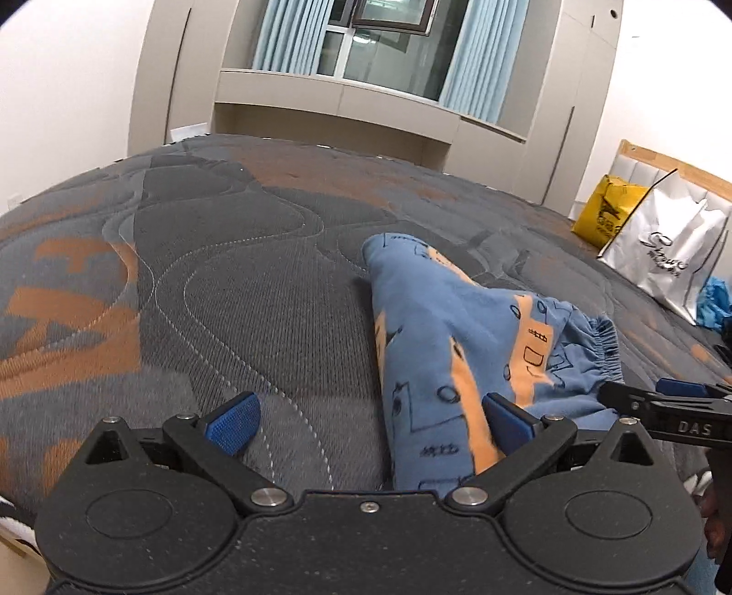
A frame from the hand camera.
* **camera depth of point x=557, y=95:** 156 cm
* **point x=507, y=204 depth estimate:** 104 cm
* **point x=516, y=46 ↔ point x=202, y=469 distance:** 275 cm
